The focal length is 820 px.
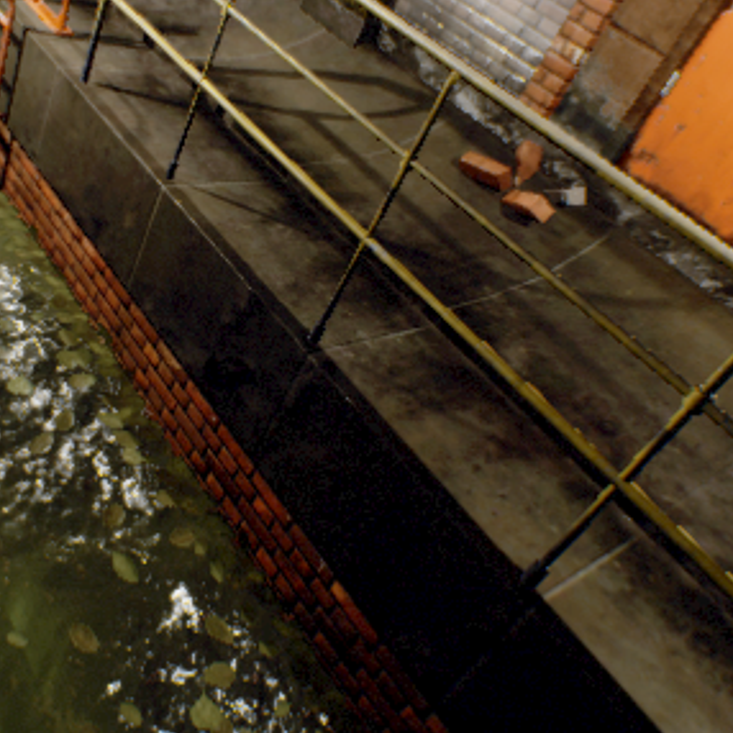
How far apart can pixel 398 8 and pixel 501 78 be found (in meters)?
0.99

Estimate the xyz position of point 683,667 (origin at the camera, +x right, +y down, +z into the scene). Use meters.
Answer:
(1.04, 1.00, 3.15)

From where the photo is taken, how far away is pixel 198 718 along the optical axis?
3.43m

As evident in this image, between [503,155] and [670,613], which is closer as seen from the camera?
[670,613]

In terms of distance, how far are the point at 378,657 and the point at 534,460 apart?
1.06 m

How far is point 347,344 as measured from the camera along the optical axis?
12.0 feet

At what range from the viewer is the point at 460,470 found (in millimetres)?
3378

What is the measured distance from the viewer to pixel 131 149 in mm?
4098

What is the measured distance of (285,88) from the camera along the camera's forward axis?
521cm

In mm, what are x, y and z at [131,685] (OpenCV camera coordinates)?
(-1502, 1977, 5195)

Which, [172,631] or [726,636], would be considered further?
[172,631]

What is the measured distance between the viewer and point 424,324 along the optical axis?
4.08 meters

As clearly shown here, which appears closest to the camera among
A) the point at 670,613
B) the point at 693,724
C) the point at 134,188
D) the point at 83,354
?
the point at 693,724

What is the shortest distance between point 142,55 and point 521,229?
2.66 m

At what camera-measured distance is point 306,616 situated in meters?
3.92

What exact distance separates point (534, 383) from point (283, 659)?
69.9 inches

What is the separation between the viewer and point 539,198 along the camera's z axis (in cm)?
460

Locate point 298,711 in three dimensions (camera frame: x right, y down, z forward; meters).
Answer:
(-0.36, 1.61, 4.08)

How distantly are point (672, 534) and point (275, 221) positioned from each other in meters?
2.38

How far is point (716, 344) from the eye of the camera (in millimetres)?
4404

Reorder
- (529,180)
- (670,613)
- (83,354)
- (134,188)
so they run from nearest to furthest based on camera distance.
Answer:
(670,613), (134,188), (83,354), (529,180)

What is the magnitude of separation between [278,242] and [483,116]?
1.94m
